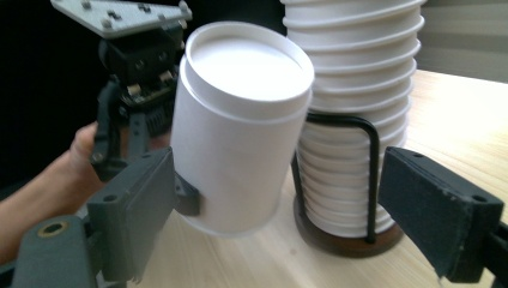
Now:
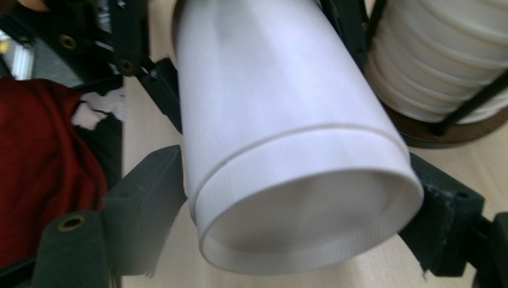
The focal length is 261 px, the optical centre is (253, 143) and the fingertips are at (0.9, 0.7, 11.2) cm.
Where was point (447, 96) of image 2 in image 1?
[356, 214]
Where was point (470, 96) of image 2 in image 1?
[367, 211]
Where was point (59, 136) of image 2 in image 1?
out of view
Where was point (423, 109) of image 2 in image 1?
[351, 228]
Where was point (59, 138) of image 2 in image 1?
out of view
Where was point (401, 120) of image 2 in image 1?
[342, 240]
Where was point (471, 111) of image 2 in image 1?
[374, 222]
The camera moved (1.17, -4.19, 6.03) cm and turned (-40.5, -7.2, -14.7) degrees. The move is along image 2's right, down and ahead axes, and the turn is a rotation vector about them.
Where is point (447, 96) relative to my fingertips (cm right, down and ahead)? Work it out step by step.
In image 1: (356, 214)
Lens distortion: small
Without the rotation = (356, 214) rotated by (40.5, 7.2, 14.7) degrees = (402, 53)
Disparity in x = 402 − 447 = -45 px
Pixels from centre = 402 − 253 = 149 px
Depth = (focal length × move right − pixels from centre × move ahead) ÷ disparity = (261 × 1.17 − 149 × 6.03) ÷ (-45) = (305.37 − 898.47) ÷ (-45) = -593.1 ÷ (-45) = 13.2 cm
Right of the camera = (x − centre x) × depth ÷ focal length = (447 − 253) × 13.2 ÷ 261 = 9.8 cm
Down from the camera = (y − centre y) × depth ÷ focal length = (96 − 143) × 13.2 ÷ 261 = -2.4 cm
From the fingertips = (right, down, depth) − fingertips = (9.8, -2.4, 13.2) − (0.9, 0.7, 11.2) = (8.9, -3.1, 2.0) cm
Is that point where the fingertips would close? no
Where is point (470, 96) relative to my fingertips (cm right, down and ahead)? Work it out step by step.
In image 1: (367, 211)
Lens distortion: small
Without the rotation = (367, 211) rotated by (40.5, 7.2, 14.7) degrees = (416, 53)
Disparity in x = 416 − 470 = -54 px
Pixels from centre = 416 − 253 = 163 px
Depth = (focal length × move right − pixels from centre × move ahead) ÷ disparity = (261 × 1.17 − 163 × 6.03) ÷ (-54) = (305.37 − 982.89) ÷ (-54) = -677.52 ÷ (-54) = 12.5 cm
Right of the camera = (x − centre x) × depth ÷ focal length = (470 − 253) × 12.5 ÷ 261 = 10.4 cm
Down from the camera = (y − centre y) × depth ÷ focal length = (96 − 143) × 12.5 ÷ 261 = -2.3 cm
From the fingertips = (right, down, depth) − fingertips = (10.4, -2.3, 12.5) − (0.9, 0.7, 11.2) = (9.5, -3.0, 1.3) cm
Is that point where the fingertips would close? no
